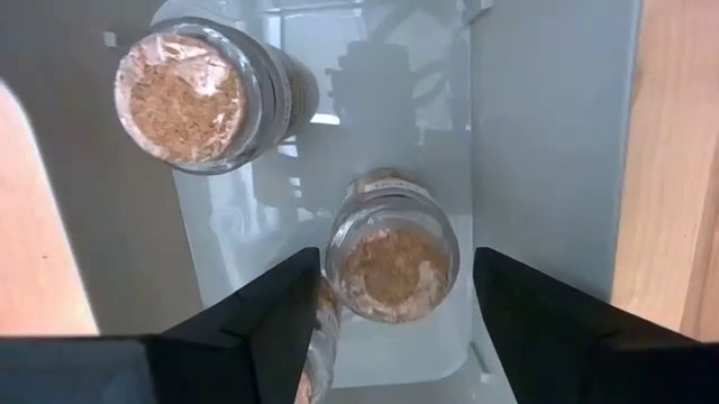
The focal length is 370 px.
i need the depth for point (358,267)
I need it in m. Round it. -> approx. 0.10 m
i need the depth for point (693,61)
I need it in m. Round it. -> approx. 0.14 m
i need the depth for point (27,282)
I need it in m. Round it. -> approx. 0.17 m
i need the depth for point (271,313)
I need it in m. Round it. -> approx. 0.07 m
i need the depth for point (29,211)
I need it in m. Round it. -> approx. 0.16 m
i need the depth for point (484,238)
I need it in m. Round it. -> approx. 0.15 m
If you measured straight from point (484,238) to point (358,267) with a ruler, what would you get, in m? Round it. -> approx. 0.07 m
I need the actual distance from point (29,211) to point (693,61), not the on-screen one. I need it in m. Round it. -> approx. 0.28 m
